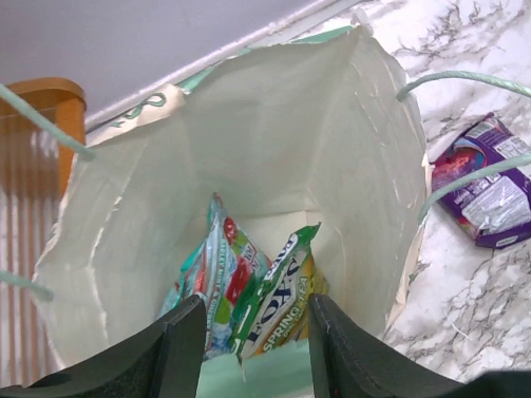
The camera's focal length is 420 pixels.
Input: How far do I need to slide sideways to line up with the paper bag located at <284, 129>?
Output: 1.5 centimeters to the right, more or less.
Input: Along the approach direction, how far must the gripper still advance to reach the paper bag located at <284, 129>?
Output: Close to 18.3 centimeters.
